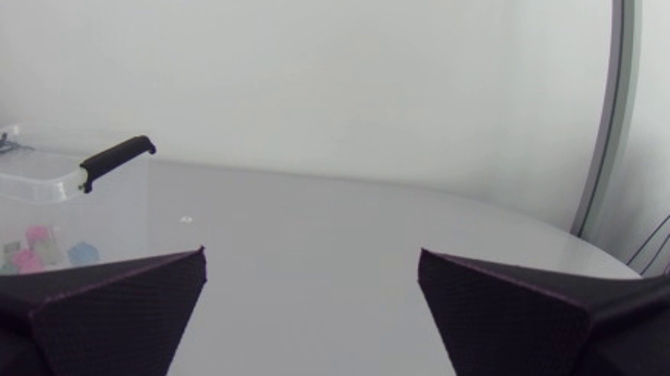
| the spot at <182, 303> camera range | 84 millimeters |
| camera range to the spot at <323, 163> | 792 millimeters |
| measured distance the spot at <186, 178> to the spot at <182, 303> | 678 millimeters |
| the spot at <517, 39> camera distance | 680 millimeters |
| the spot at <258, 75> distance to camera | 719 millimeters |
| d(the spot at <527, 161>, the spot at <323, 163>) | 515 millimeters |
